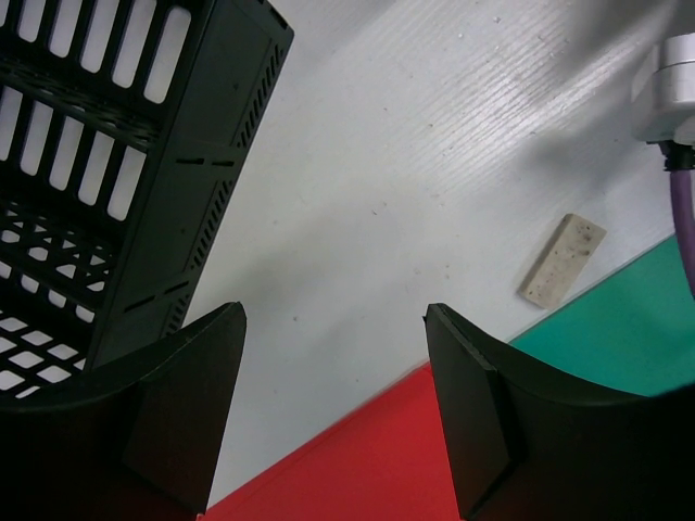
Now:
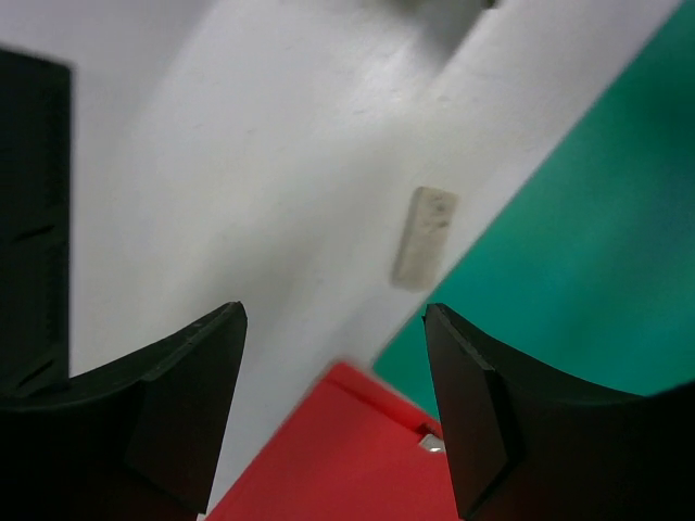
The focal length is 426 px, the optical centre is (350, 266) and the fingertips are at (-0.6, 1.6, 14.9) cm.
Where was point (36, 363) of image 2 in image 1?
[173, 281]
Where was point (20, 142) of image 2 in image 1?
[248, 83]
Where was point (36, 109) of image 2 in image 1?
[266, 59]
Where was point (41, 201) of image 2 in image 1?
[236, 138]
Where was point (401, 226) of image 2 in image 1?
[542, 245]
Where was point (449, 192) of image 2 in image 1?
[597, 225]
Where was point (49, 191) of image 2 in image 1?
[244, 132]
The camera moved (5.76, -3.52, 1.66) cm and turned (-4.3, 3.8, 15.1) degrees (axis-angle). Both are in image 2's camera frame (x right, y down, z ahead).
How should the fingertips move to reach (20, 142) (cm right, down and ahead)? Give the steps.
Match in image 1: (248, 83)
Lens distortion: small
Without the rotation = (248, 83) rotated by (4.3, -3.8, -15.1) degrees = (162, 79)
Shift in x = 162 - 20 = 142 px
Pixels from centre = 162 - 350 = -188 px
Depth = (focal length * move right - pixels from centre * move ahead) / shift = (426 * 5.76 - (-188) * 1.66) / 142 = (2453.76 - (-312.08)) / 142 = 2765.84 / 142 = 19.5 cm
Right of the camera ~ -15.4 cm
Down from the camera ~ -5.7 cm
Offset = (right, down, depth) - fingertips = (-15.4, -5.7, 19.5) - (-0.6, 1.6, 14.9) = (-14.8, -7.3, 4.6) cm
Would the fingertips close on that exact spot? no
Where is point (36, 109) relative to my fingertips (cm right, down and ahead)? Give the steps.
Match in image 1: (266, 59)
Lens distortion: small
Without the rotation = (266, 59) rotated by (4.3, -3.8, -15.1) degrees = (174, 49)
Shift in x = 174 - 36 = 138 px
Pixels from centre = 174 - 350 = -176 px
Depth = (focal length * move right - pixels from centre * move ahead) / shift = (426 * 5.76 - (-176) * 1.66) / 138 = (2453.76 - (-292.16)) / 138 = 2745.92 / 138 = 19.9 cm
Right of the camera ~ -14.9 cm
Down from the camera ~ -7.5 cm
Offset = (right, down, depth) - fingertips = (-14.9, -7.5, 19.9) - (-0.6, 1.6, 14.9) = (-14.3, -9.1, 5.0) cm
Would the fingertips close on that exact spot? no
